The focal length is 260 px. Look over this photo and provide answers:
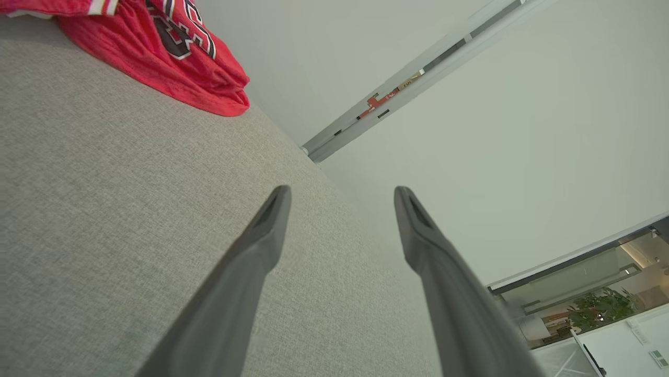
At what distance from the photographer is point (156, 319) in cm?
15.5

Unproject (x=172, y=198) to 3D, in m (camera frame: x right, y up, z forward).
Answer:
(-0.130, -0.015, 0.201)

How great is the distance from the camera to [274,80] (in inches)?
25.59

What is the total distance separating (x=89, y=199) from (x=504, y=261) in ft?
4.220

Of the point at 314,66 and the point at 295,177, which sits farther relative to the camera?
the point at 314,66

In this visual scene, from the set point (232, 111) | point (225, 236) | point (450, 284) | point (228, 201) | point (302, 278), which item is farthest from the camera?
point (232, 111)

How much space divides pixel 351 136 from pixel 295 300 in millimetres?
559

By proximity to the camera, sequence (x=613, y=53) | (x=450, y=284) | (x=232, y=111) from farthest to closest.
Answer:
(x=613, y=53) > (x=232, y=111) > (x=450, y=284)

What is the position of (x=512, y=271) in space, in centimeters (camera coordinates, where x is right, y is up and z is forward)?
(77.6, -39.6, 108.7)

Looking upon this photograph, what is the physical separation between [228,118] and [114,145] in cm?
14.4

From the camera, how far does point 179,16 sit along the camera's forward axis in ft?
0.747

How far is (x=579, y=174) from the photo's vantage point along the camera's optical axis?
79.4 centimetres

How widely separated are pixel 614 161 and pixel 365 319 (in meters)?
0.989

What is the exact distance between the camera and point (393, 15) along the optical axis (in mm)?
564

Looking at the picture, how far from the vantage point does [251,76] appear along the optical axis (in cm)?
64.4

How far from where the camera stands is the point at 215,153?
0.864 ft

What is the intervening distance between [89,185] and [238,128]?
0.179 m

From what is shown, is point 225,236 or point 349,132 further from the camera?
point 349,132

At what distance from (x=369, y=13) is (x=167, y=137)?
1.734 feet

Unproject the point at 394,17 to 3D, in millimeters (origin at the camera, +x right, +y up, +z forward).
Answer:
(135, 368, 566)

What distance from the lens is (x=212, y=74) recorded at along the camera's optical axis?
27.4cm

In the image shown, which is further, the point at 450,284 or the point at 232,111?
the point at 232,111

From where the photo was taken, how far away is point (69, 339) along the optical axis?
0.121m
